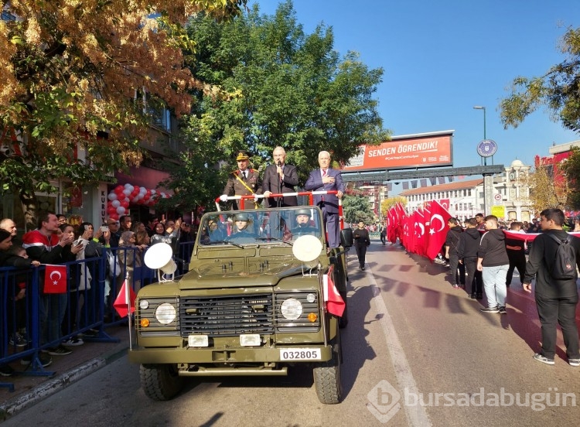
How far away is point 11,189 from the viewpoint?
724 centimetres

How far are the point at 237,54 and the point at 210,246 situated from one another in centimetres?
1277

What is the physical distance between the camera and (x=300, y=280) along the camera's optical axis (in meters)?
4.04

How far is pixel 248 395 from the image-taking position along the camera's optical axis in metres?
4.45

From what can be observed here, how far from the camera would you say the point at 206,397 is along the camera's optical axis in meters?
4.45

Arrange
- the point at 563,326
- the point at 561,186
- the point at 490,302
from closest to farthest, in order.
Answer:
the point at 563,326 < the point at 490,302 < the point at 561,186

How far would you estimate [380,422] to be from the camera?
3.80m

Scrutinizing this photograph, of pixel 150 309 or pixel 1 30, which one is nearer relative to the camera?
pixel 150 309

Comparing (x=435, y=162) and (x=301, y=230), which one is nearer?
(x=301, y=230)

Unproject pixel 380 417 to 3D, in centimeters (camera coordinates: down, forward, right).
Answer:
(181, 390, 81)

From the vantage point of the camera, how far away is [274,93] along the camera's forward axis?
46.5 ft

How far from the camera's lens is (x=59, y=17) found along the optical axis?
638 cm

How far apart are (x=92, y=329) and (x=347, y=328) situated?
13.5 feet

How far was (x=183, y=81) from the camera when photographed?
8820 millimetres

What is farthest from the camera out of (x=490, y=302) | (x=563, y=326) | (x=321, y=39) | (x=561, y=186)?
(x=561, y=186)

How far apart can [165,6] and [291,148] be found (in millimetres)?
8544

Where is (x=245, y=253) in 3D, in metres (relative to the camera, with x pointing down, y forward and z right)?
(0.47, 5.22, -0.53)

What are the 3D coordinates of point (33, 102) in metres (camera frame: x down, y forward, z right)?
(-1.73, 6.83, -3.99)

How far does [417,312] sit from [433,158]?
35856 mm

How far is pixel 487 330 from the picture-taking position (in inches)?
272

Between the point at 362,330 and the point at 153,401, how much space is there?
3607 mm

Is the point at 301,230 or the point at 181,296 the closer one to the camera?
the point at 181,296

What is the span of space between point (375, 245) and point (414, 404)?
3599 cm
